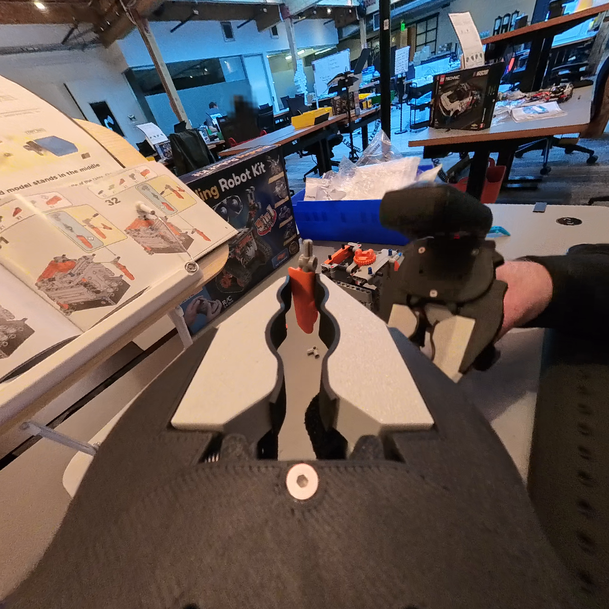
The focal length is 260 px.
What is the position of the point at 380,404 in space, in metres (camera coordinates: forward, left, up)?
(0.068, -0.020, -0.026)

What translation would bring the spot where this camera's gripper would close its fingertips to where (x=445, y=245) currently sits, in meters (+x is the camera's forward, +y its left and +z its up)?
(0.061, -0.117, 0.034)

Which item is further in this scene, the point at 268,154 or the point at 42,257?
the point at 268,154

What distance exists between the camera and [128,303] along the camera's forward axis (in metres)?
0.220

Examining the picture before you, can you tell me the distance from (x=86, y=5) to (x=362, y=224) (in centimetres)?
797.6

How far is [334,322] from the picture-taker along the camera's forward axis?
97mm

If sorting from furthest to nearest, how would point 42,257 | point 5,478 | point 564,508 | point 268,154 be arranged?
point 268,154, point 5,478, point 42,257, point 564,508

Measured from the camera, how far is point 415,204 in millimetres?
151

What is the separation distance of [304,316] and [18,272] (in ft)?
0.751

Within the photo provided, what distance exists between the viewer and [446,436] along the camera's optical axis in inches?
2.38

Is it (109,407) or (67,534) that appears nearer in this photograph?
(67,534)

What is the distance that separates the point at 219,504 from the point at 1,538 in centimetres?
42.3

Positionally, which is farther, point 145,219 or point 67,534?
point 145,219

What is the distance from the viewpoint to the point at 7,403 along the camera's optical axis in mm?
162

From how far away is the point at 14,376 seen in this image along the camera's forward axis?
172 mm

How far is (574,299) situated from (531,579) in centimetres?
28.0

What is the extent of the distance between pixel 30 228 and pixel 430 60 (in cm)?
682.8

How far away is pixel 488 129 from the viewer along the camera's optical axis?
1.314 metres

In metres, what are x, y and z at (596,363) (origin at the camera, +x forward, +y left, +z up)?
(0.254, -0.290, -0.059)

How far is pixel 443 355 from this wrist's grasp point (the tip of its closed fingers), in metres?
0.127

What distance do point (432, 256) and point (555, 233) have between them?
427 mm

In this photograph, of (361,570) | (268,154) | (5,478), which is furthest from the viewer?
(268,154)

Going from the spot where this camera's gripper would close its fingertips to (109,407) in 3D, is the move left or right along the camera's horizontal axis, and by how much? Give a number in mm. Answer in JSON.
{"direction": "left", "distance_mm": 281}

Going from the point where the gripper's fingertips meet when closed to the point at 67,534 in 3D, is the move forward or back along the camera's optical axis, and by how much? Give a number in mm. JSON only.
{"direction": "back", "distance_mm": 106}

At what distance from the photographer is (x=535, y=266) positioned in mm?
228

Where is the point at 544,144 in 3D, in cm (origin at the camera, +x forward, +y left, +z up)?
(246.2, -230.9, 154.2)

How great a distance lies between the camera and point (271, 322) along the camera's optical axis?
0.319 feet
